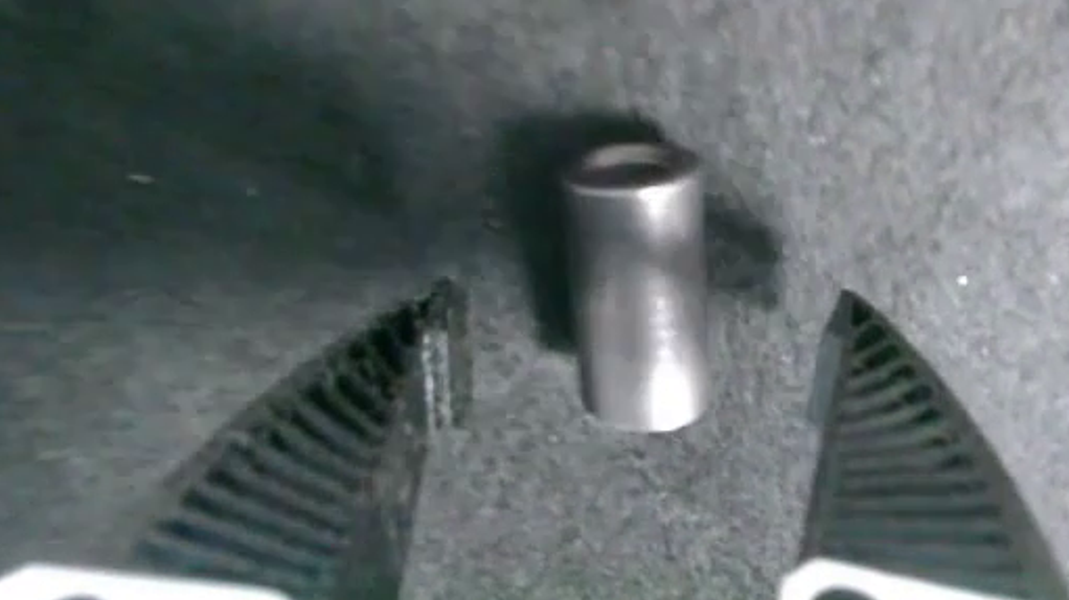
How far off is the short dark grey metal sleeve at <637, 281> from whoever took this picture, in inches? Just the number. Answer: 4.9
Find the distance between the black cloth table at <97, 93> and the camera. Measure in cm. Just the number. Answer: 13.7
